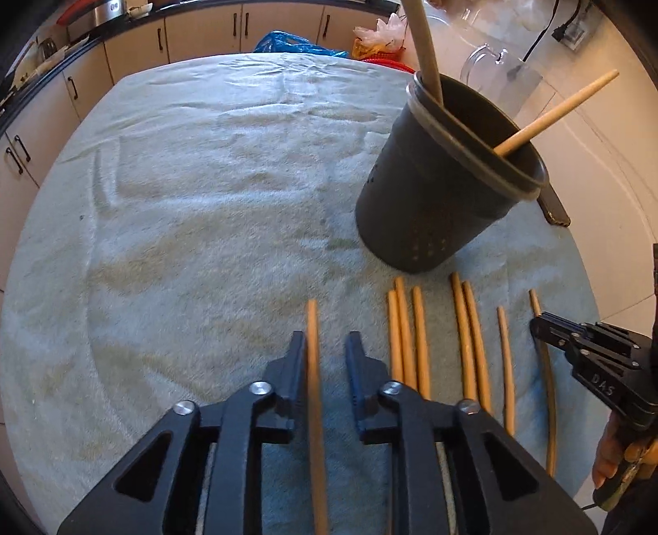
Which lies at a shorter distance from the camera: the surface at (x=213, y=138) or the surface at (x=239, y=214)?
The surface at (x=239, y=214).
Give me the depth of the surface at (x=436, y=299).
6.2 in.
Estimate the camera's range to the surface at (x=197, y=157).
6.5 in.
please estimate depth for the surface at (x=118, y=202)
5.4 in.
